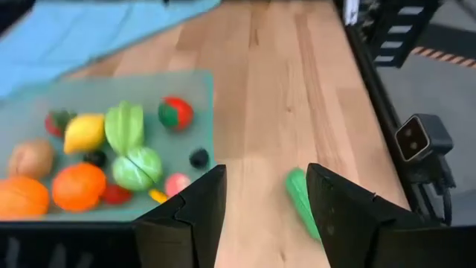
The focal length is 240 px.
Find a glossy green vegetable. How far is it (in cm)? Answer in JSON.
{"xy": [124, 115], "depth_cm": 30.3}
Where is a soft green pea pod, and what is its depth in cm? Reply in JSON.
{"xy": [296, 193], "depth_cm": 25.6}
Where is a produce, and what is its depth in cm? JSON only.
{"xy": [30, 162], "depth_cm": 27.1}
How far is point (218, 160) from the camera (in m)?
0.307
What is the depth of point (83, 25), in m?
0.507
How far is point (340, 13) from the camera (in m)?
0.526
